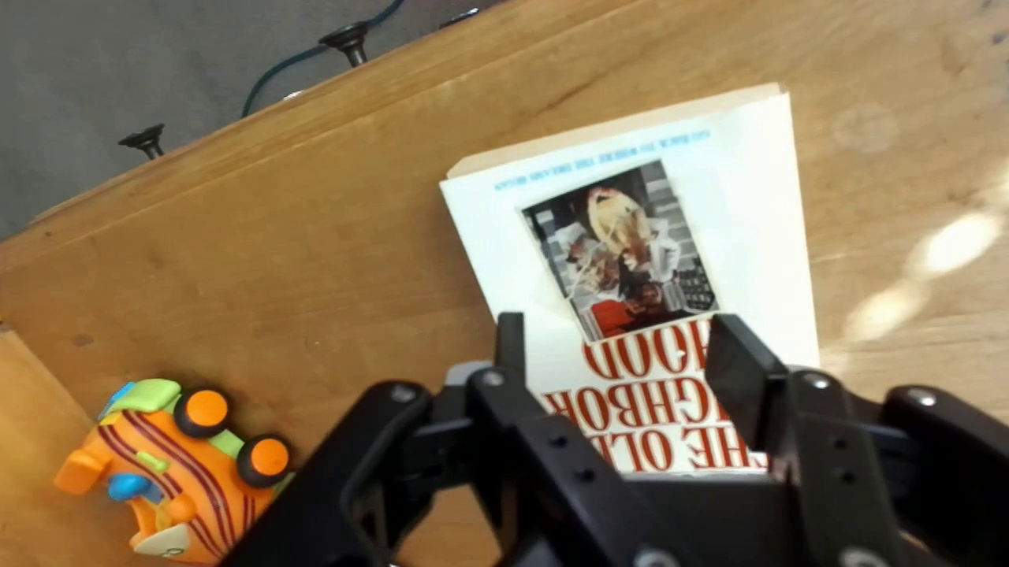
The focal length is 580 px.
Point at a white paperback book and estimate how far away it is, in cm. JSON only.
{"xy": [750, 204], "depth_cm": 17.1}
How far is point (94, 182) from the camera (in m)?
1.410
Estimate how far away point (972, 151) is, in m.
0.165
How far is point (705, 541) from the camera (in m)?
0.082
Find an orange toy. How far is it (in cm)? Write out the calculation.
Location: (182, 472)
Edges: (136, 523), (228, 401)
Size in pixels = sqrt((228 - 136)**2 + (523 - 401)**2) = 153 px
Physical size ~ 8.8 cm
Distance = focal length * physical size / size in pixels = 580 * 8.8 / 153 = 33.4 cm
